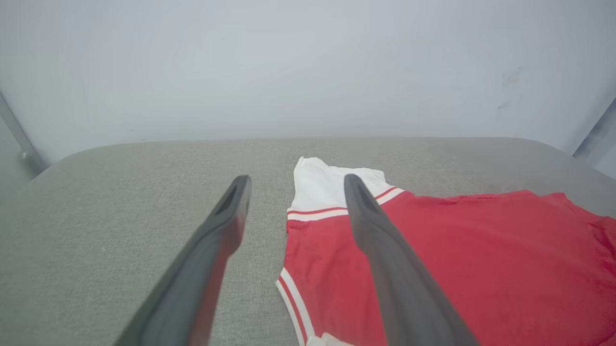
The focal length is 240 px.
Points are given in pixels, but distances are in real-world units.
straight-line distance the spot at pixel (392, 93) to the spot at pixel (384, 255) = 682mm
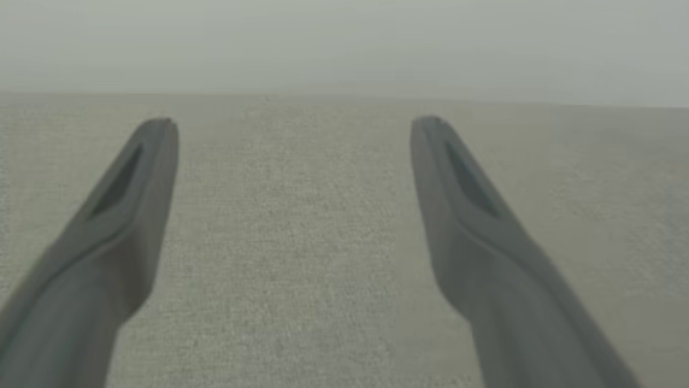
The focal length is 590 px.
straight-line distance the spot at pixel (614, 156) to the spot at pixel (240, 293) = 310mm
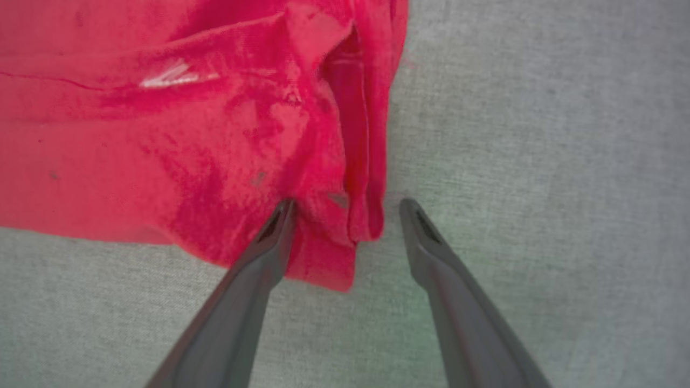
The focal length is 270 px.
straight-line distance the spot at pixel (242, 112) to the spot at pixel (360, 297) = 84mm
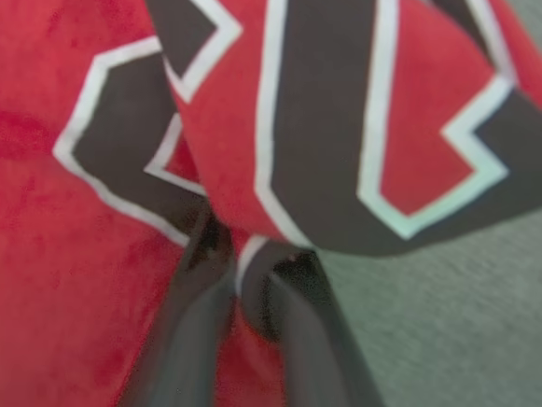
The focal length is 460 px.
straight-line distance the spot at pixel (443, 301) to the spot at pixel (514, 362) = 27mm
